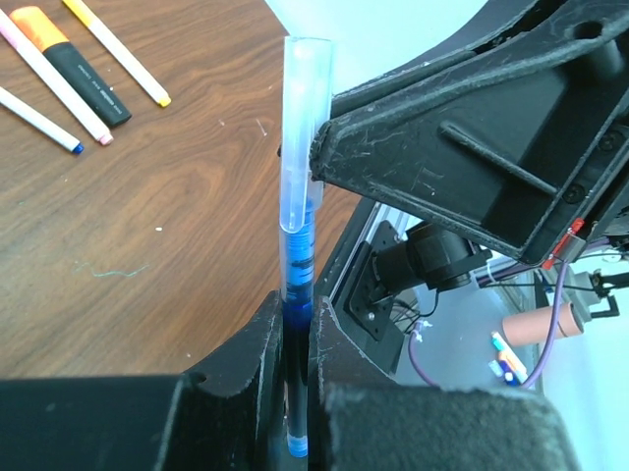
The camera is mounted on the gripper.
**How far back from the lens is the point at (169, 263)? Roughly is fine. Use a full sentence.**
Relative to the camera, the point at (169, 263) sits at a depth of 33 cm.

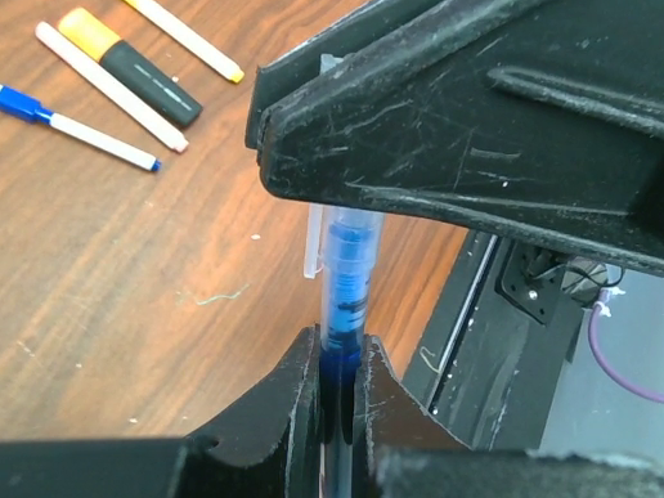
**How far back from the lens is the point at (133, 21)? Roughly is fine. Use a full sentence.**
Relative to the camera, the point at (133, 21) sits at a depth of 40 cm.

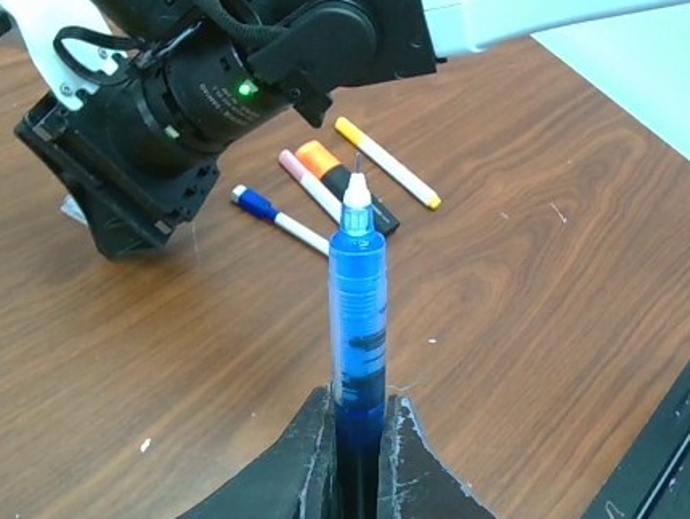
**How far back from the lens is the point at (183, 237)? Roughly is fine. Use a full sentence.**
Relative to the camera, the point at (183, 237) sits at a depth of 48 cm.

